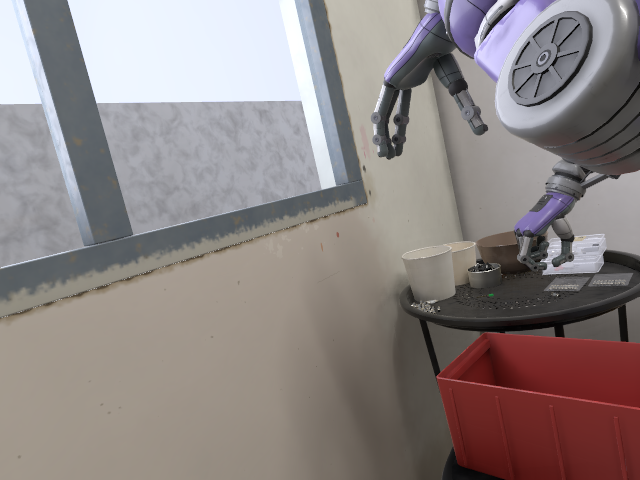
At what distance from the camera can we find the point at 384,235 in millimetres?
1031

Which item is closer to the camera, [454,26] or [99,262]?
[454,26]

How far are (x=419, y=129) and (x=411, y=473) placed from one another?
33.33 inches

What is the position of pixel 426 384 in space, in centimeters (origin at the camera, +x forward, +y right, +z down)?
(110.8, 26.2, 35.6)

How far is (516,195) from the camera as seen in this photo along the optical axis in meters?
1.211

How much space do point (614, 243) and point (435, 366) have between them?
56.0 cm

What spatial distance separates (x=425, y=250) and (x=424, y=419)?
0.415 m

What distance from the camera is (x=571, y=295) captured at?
79.5cm

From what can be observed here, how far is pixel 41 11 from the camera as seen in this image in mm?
534

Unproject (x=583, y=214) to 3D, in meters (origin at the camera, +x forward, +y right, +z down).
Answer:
(1.120, 0.655, -0.063)

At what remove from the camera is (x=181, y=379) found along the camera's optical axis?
626 millimetres

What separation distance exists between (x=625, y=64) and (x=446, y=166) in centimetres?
109.1

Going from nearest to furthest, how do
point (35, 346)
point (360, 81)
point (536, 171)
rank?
point (35, 346) < point (360, 81) < point (536, 171)

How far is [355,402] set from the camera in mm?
900

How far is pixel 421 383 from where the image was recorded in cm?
109.1

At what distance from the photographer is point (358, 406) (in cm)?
90.6

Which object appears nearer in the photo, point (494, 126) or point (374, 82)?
point (374, 82)

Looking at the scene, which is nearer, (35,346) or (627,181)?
(35,346)

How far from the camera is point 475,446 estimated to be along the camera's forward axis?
1.823 feet

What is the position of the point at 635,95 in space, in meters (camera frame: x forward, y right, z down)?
(0.246, 0.172, -0.079)

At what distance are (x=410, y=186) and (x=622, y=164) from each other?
33.75 inches

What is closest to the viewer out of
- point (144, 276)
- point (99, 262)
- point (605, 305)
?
point (99, 262)

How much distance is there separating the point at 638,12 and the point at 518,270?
2.655 feet
